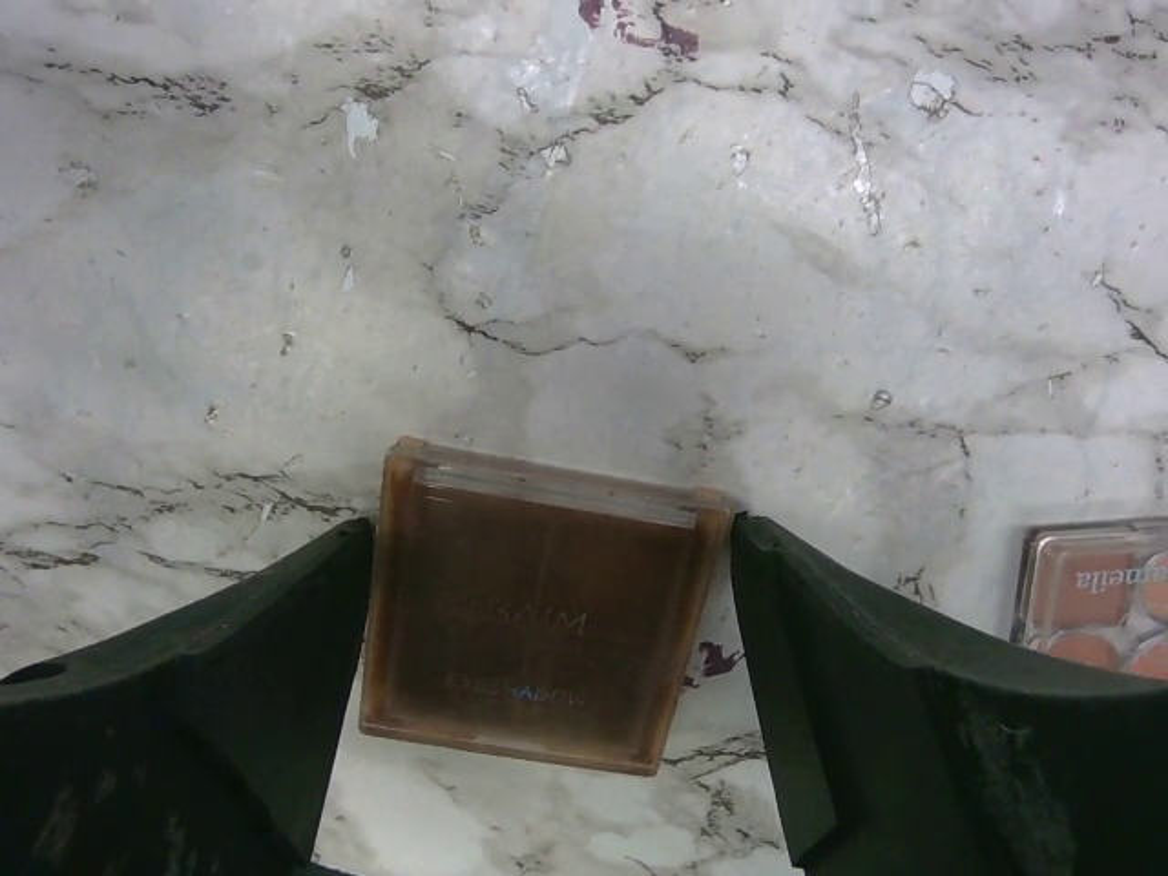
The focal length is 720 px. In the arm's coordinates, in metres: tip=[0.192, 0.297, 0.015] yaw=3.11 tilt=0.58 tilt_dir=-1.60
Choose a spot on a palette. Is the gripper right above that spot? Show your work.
Palette: pixel (537, 603)
Where the gripper would land: (561, 536)
Offset right in the picture ≈ -0.006 m
Offset up in the picture ≈ -0.011 m
Picture right, in the arm's axes = (cos(yaw), sin(yaw)) = (cos(3.11), sin(3.11)) = (-1.000, 0.032)
Picture up, in the arm's axes = (-sin(yaw), cos(yaw)) = (-0.032, -1.000)
Move = offset right * picture right + offset up * picture up = -0.006 * (-1.000, 0.032) + (-0.011) * (-0.032, -1.000) = (0.006, 0.011) m
New position = tip + move = (0.192, 0.297) + (0.006, 0.011) = (0.198, 0.308) m
Length of the move = sqrt(0.006^2 + 0.011^2) = 0.013 m
Lined up (within 0.02 m)? 0.013 < 0.02, so yes
